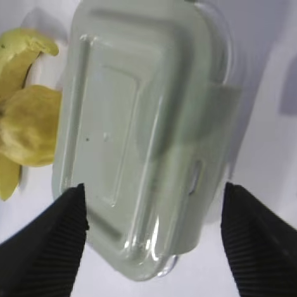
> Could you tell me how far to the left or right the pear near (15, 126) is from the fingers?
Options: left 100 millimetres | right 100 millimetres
left 100 millimetres
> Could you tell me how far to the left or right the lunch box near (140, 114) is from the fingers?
left 5 millimetres
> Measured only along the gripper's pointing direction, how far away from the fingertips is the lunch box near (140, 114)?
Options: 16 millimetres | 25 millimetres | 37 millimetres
37 millimetres
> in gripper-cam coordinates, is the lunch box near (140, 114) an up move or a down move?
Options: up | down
up
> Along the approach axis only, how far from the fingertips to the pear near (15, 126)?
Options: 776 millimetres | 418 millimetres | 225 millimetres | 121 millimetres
121 millimetres
